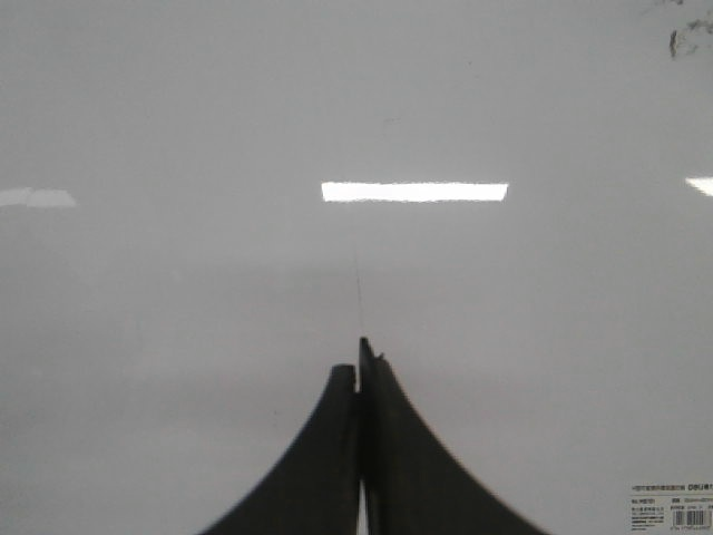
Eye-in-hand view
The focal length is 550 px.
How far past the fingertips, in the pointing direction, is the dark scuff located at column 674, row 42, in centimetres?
22.9
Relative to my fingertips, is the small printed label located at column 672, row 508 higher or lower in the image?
lower
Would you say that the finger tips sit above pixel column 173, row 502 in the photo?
yes
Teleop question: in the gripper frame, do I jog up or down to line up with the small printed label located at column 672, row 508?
down
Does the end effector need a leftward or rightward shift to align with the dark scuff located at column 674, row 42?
right
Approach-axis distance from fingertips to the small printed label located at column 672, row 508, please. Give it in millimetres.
145
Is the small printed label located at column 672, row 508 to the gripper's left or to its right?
right
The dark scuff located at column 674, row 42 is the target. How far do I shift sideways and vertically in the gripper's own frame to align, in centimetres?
17.2 right / 7.3 up
